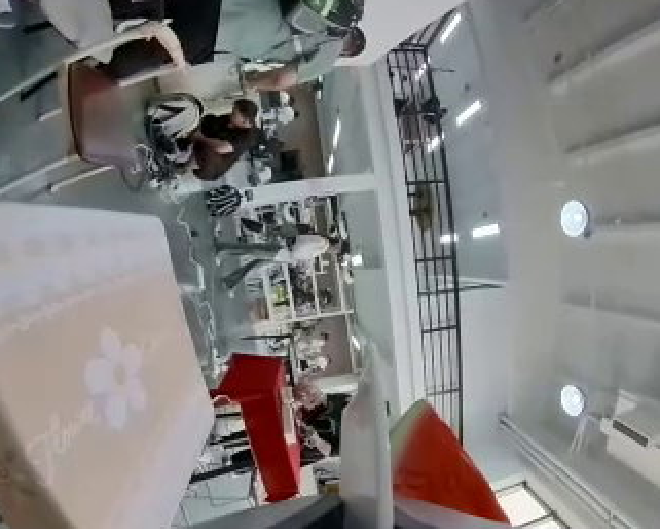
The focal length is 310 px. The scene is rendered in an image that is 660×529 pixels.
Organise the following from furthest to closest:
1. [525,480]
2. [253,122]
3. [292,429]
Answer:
[525,480] → [253,122] → [292,429]

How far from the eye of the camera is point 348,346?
6.997 metres

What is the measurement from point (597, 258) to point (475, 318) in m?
2.519

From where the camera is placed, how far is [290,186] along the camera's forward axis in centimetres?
493.4

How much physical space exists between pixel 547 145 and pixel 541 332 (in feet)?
12.550

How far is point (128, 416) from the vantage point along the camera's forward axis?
18.44 inches

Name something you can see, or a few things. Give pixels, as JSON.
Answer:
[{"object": "watermelon", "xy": [447, 462]}]

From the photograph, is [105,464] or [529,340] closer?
[105,464]

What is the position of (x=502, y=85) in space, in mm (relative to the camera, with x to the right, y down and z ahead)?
(3434, -3849, 5697)

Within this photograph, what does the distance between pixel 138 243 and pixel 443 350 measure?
556.4 cm

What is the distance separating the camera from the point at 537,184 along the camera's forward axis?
220.72 inches

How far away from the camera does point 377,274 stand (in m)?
5.721

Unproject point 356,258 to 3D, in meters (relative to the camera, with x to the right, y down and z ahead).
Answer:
(0.576, -0.144, 6.748)

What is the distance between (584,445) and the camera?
151.04 inches

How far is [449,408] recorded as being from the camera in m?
5.312

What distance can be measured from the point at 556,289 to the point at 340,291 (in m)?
4.390

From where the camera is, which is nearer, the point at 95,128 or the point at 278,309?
the point at 95,128

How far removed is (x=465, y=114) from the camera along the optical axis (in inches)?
270.96
